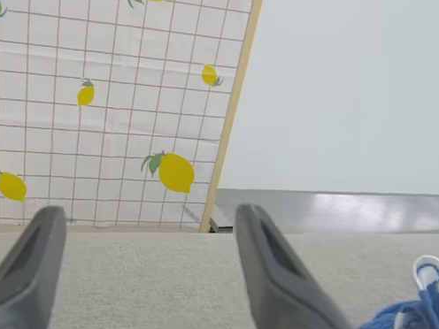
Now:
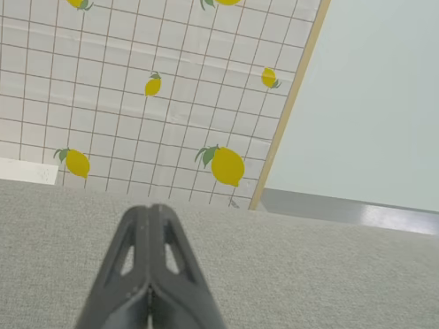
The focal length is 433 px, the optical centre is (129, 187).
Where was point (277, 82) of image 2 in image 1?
[219, 79]
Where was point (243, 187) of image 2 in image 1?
[195, 193]
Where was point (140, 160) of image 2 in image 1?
[81, 176]
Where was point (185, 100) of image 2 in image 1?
[123, 107]
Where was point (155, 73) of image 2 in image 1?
[86, 81]
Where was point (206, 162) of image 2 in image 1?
[153, 170]
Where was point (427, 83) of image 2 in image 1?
[369, 66]
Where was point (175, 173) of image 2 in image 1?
[121, 186]
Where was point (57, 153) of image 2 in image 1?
out of view
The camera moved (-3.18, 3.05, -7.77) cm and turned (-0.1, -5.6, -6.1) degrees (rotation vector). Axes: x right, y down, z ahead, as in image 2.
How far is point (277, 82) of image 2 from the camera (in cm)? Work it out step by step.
In image 1: (219, 79)
Lens distortion: small
Corrected for the turn = (219, 79) rotated by (0.1, 5.6, 6.1) degrees = (276, 88)
Parallax in y = 88 − 82 = 6 px, too small to triangulate
Depth by eye ≈ 88.9 cm
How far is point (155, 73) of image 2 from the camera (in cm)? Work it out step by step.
In image 1: (86, 81)
Lens distortion: small
Corrected for the turn = (86, 81) rotated by (0.1, 5.6, 6.1) degrees = (140, 79)
Parallax in x = 140 − 155 = -15 px
Pixels from centre = 140 − 129 = 11 px
Depth = (focal length × move right − pixels from centre × move ahead) ÷ parallax = (433 × (-3.18) − 11 × (-7.77)) ÷ (-15) = (-1376.94 − (-85.47)) ÷ (-15) = -1291.47 ÷ (-15) = 86.1 cm
